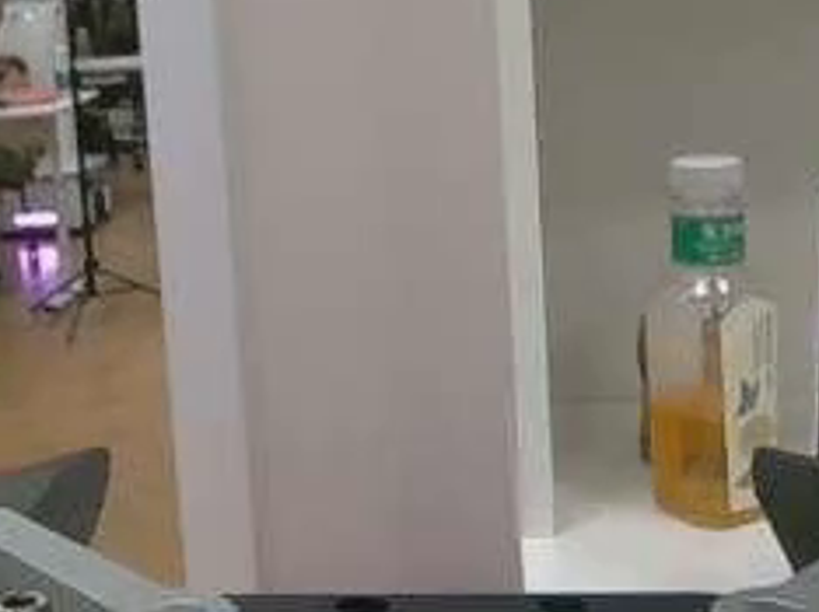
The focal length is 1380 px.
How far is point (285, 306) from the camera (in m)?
1.017
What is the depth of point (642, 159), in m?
0.971
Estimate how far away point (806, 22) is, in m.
0.951
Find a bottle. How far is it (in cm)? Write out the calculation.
Pixel: (712, 333)
Edge pixels: (708, 159), (708, 526)
Size in the image = 526 - 159 = 367 px
Real size ≈ 20.4 cm
Distance from the camera = focal length · real size / size in the image = 1380 · 20.4 / 367 = 76.7 cm
